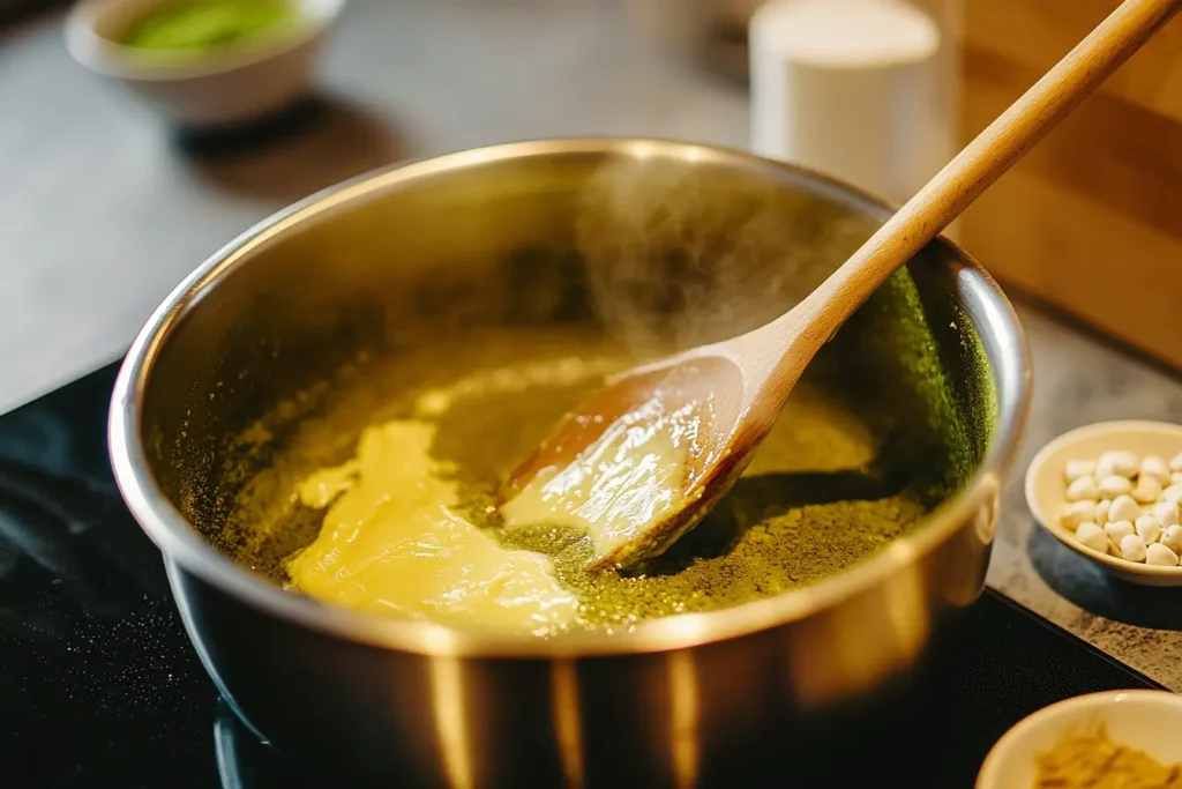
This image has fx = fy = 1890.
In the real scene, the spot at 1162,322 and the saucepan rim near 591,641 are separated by 25.0 cm, point to point.
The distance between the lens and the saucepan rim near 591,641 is 36.7 cm.
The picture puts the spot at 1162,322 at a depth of 54.3 cm.
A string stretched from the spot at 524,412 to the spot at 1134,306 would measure 17.9 cm.
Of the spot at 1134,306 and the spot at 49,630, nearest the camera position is the spot at 49,630.
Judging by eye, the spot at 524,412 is 54.7 cm from the camera.
